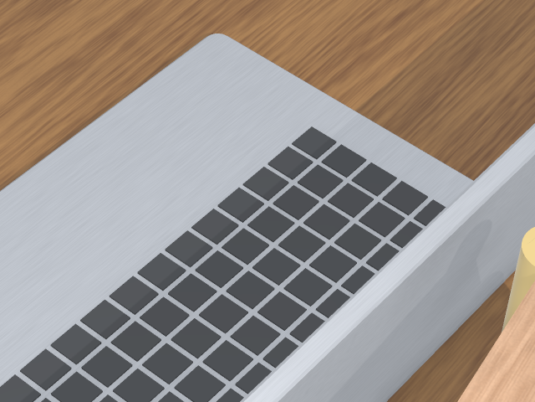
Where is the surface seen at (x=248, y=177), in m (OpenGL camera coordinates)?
(-0.009, 0.011, -0.819)

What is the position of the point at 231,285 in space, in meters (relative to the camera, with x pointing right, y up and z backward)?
(-0.016, -0.039, -0.770)

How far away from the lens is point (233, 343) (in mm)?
748

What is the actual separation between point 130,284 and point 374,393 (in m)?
0.141

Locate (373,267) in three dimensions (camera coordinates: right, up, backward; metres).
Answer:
(0.050, -0.031, -0.782)

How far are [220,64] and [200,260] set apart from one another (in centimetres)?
13.7

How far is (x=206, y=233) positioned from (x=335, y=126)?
0.099 m

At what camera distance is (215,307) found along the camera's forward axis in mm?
760

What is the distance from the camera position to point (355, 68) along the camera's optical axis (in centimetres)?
89.4

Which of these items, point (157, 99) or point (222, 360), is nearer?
point (222, 360)

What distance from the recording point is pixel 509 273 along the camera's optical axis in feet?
2.600

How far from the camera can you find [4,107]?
863 millimetres

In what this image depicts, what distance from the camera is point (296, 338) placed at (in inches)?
29.56

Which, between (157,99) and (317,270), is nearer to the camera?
(317,270)

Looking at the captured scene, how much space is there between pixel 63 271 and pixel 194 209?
2.86 inches

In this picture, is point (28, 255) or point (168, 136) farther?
point (168, 136)

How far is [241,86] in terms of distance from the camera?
0.863m

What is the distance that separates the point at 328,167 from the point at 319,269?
68 millimetres

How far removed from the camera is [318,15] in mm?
923

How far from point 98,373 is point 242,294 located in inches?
3.12

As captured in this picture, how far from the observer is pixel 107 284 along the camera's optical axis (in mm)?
769
